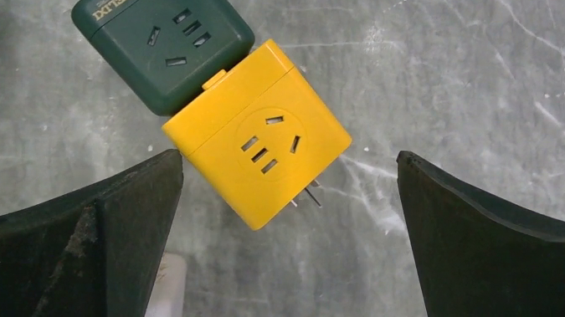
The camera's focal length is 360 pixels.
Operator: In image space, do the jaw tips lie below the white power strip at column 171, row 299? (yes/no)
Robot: No.
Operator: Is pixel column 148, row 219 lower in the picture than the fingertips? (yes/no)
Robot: Yes.
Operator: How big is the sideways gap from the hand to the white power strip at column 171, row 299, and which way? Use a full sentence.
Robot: The left-right offset of the white power strip at column 171, row 299 with respect to the end effector is 5.0 cm to the left.
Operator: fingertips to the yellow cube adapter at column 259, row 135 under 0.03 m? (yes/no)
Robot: yes
